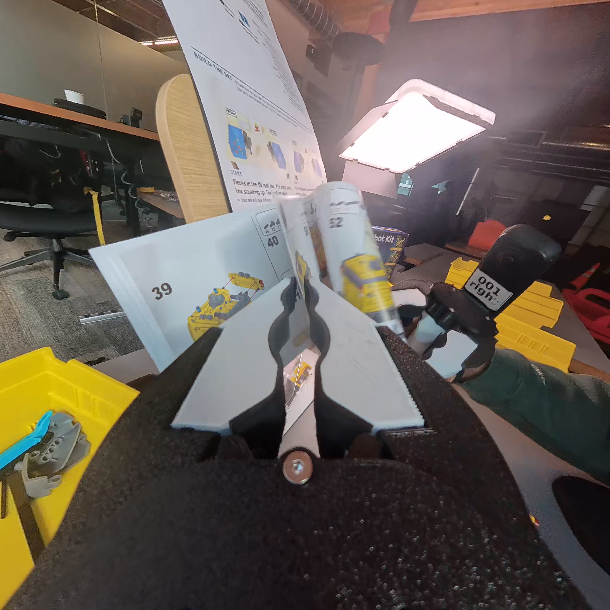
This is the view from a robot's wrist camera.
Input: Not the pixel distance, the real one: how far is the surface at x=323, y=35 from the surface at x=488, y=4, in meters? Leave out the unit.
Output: 1.811
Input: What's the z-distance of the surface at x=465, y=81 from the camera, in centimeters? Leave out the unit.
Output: 346.5
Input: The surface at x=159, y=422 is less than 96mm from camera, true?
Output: yes
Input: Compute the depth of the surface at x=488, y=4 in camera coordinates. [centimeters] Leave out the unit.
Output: 276.9
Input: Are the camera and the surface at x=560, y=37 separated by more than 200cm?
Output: yes
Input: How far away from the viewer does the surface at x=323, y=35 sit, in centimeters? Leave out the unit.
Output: 322.3
